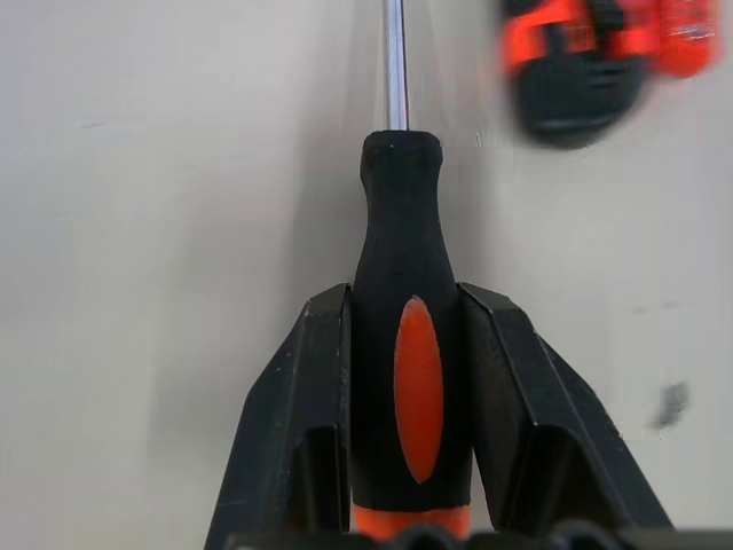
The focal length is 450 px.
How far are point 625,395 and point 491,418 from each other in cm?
5.7

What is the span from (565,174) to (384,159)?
0.176 ft

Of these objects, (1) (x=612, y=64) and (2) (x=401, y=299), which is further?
(1) (x=612, y=64)

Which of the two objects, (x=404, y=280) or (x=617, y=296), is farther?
(x=617, y=296)

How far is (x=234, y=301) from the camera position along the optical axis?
0.10 m

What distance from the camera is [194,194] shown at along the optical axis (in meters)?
0.11

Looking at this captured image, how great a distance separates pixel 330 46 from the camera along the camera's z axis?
11.9 centimetres

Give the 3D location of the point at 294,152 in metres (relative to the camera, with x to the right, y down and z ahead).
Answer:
(-0.018, -0.030, 0.111)

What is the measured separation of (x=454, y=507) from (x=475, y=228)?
0.06 metres

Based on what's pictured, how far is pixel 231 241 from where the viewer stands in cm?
10.5

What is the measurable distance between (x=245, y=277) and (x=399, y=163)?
0.04 metres

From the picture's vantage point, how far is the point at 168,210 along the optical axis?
107 mm

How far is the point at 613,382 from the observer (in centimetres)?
10.6

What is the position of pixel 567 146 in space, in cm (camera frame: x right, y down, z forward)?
(5.3, -3.4, 11.9)

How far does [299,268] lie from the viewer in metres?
0.10

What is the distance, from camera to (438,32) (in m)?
0.12
